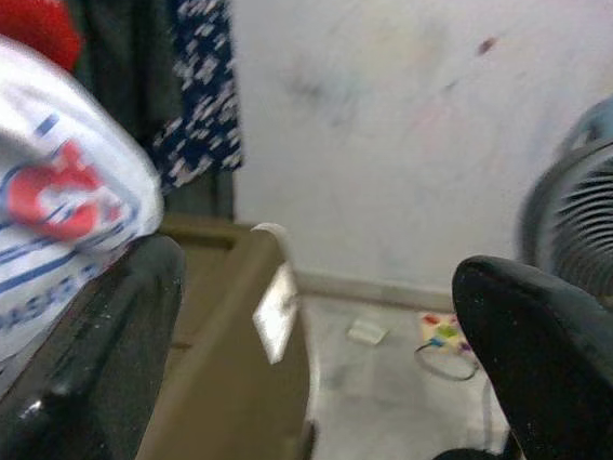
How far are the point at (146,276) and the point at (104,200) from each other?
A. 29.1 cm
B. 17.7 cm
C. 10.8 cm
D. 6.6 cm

A. 29.1 cm

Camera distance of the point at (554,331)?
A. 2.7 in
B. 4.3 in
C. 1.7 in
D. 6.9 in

A. 2.7 in

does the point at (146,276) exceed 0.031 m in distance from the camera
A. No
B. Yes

B. Yes

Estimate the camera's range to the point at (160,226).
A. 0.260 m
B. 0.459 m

B. 0.459 m

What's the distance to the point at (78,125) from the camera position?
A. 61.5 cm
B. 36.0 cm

B. 36.0 cm

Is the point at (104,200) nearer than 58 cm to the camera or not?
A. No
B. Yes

B. Yes

